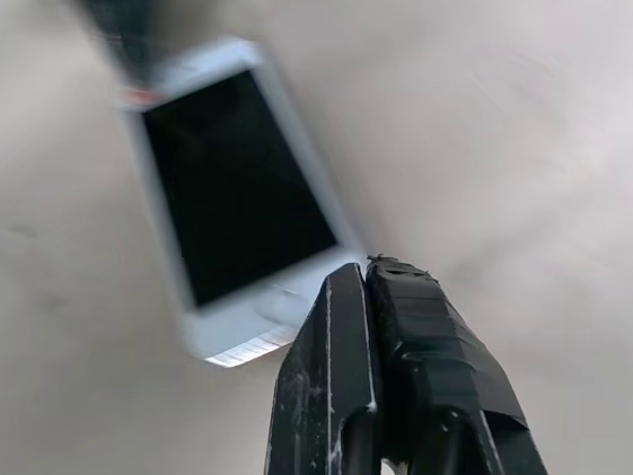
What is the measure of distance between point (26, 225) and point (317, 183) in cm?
10.8

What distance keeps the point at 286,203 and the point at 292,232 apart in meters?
0.011

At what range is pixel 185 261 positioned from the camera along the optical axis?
14.1 centimetres

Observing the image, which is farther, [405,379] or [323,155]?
[323,155]

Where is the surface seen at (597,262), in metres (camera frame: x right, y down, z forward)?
(0.089, 0.008, 0.138)

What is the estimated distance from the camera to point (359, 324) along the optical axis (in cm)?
6.8

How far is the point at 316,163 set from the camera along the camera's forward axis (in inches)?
6.25

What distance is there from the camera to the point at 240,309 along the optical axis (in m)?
0.133

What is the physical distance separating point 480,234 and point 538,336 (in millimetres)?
36

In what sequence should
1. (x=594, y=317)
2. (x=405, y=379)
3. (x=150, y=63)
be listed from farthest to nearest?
(x=150, y=63)
(x=594, y=317)
(x=405, y=379)

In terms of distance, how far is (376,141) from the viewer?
16.0 centimetres

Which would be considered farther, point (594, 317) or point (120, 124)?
point (120, 124)

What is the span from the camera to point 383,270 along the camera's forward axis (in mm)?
82

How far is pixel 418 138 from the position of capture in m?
0.159

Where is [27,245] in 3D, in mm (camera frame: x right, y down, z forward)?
(-104, 3, 159)

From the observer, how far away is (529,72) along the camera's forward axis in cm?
16.4

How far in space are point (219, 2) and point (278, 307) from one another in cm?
13.3

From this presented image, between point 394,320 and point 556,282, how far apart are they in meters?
0.094

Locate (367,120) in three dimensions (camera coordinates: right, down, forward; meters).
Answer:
(0.019, -0.043, 0.163)

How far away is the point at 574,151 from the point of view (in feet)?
0.500

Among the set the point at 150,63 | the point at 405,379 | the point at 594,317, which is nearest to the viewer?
the point at 405,379

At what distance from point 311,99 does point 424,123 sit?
43 millimetres
